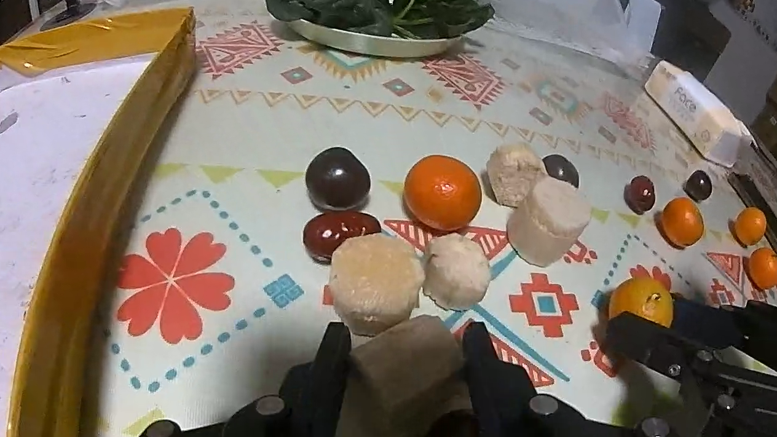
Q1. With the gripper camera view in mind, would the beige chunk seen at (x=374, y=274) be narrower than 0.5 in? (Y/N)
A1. N.

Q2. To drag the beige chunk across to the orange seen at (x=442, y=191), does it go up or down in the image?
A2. Up.

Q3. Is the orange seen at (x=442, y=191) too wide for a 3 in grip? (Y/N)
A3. N.

